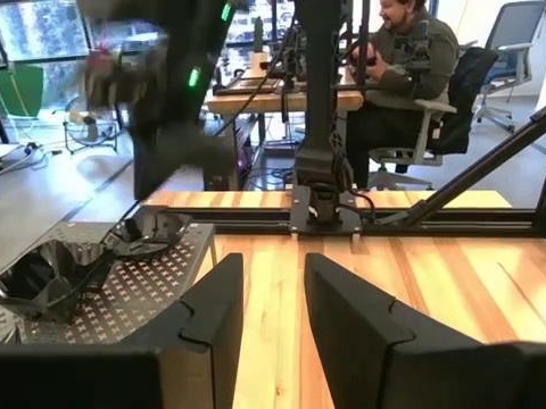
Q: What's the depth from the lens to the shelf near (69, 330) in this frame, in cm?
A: 30.2
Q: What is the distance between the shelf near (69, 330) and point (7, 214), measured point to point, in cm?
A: 285.1
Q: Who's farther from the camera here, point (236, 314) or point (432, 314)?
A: point (432, 314)
